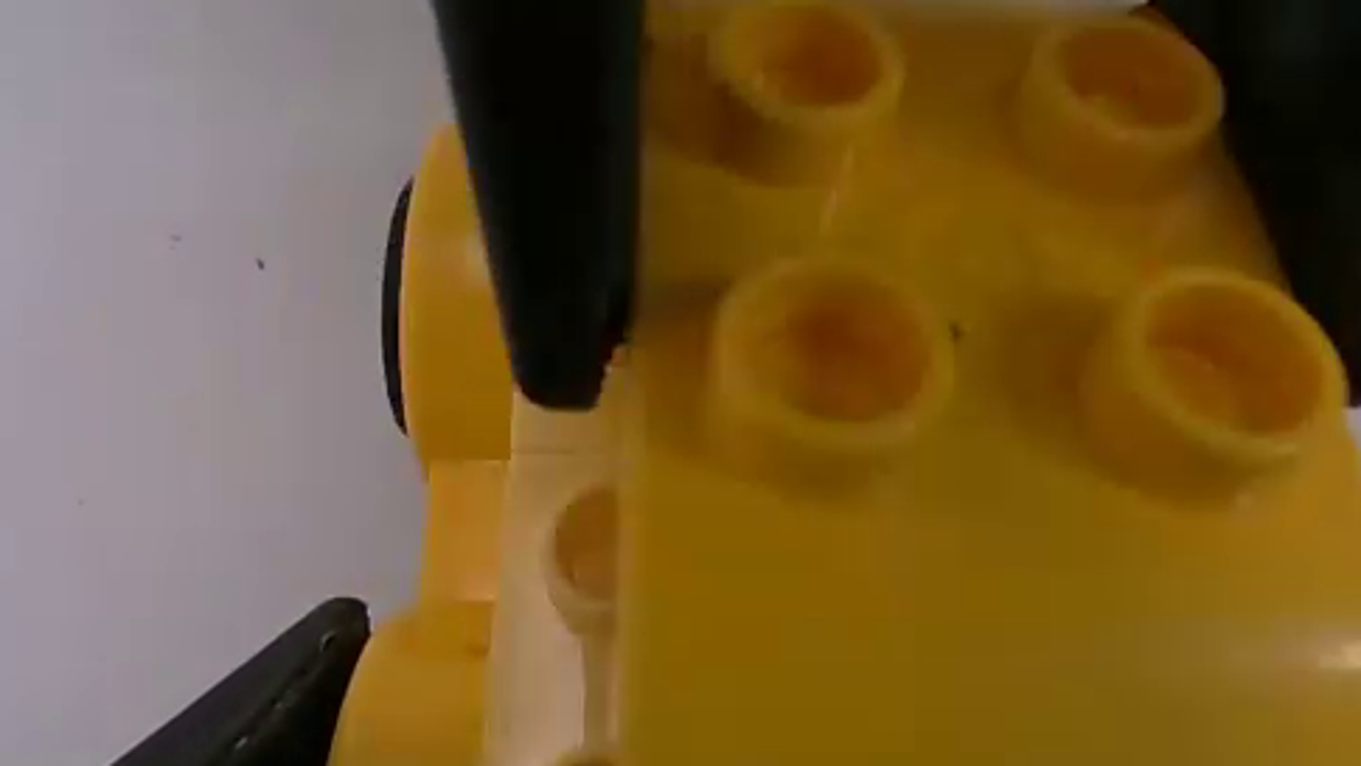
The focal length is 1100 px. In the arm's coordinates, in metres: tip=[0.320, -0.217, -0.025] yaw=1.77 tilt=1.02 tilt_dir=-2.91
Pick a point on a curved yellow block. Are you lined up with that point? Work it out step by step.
Curved yellow block: pixel (997, 621)
Spot straight below the gripper: (719, 666)
Error right in the image ≈ 0.014 m
Error up in the image ≈ -0.009 m, after correcting for the viewing angle (in raw pixels, the point is above the landing spot)
Image right, in the arm's axes = (cos(yaw), sin(yaw)) = (cos(1.77), sin(1.77)) = (-0.198, 0.980)
Image up, in the arm's axes = (-sin(yaw), cos(yaw)) = (-0.980, -0.198)
Move = error right · image right + error up · image up = 0.014 · (-0.198, 0.980) + (-0.009) · (-0.980, -0.198) = (0.006, 0.016) m
Goal = tip + move = (0.320, -0.217) + (0.006, 0.016) = (0.326, -0.201) m
Length of the move = √(0.006² + 0.016²) = 0.017 m
Lined up (within 0.02 m)? 0.017 < 0.02, so yes
